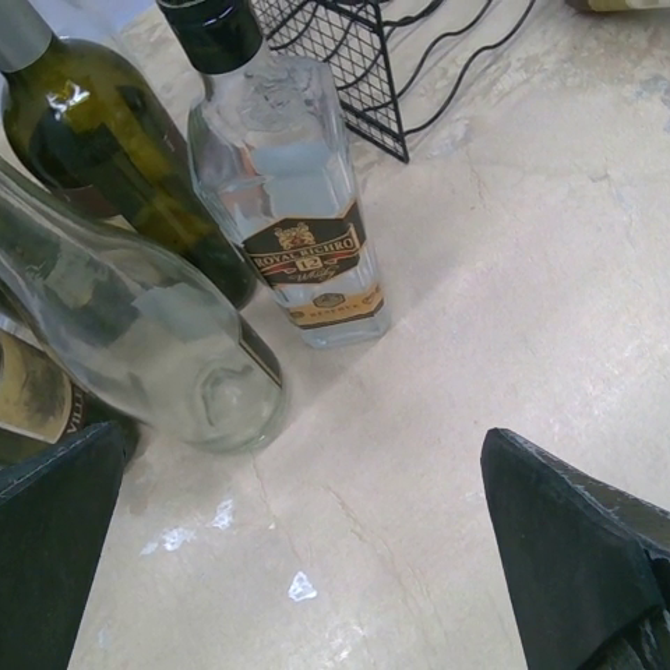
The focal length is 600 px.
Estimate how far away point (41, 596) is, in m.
0.105
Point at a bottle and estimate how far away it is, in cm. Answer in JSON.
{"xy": [268, 143], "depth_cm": 23.9}
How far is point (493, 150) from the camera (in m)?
0.453
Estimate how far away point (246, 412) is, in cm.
35.8
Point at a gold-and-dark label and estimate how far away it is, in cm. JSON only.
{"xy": [304, 250], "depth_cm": 29.6}
